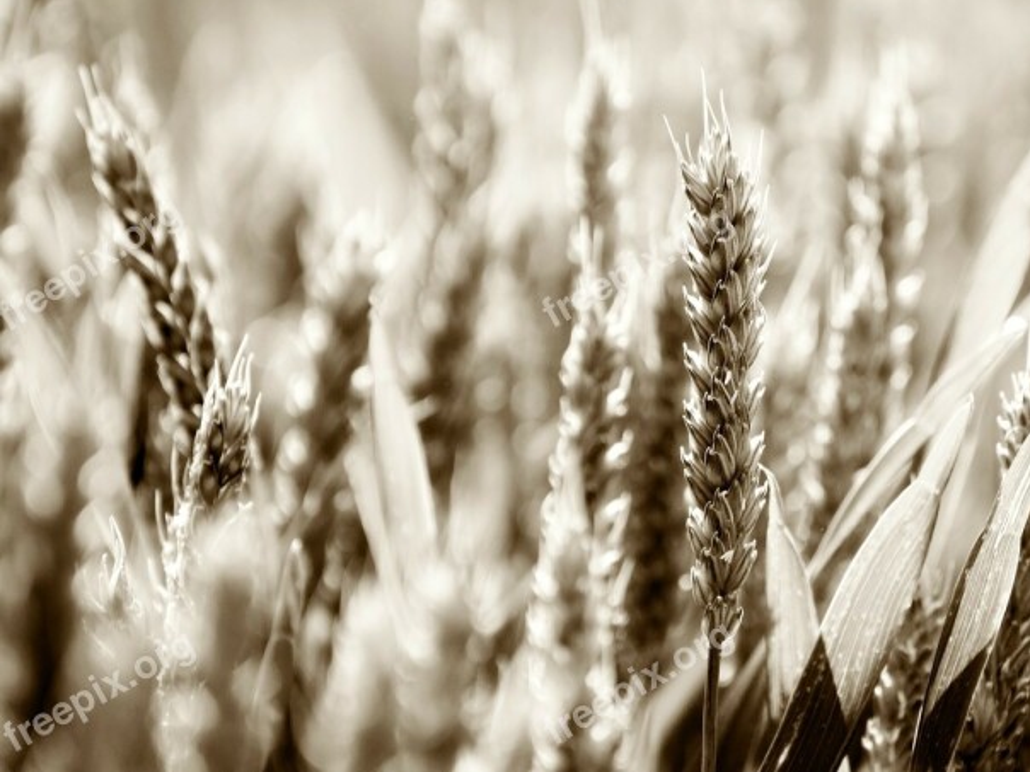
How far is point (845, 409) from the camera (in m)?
0.856
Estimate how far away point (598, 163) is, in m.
0.873
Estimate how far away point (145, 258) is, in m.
0.808
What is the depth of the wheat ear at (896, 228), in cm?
87.1
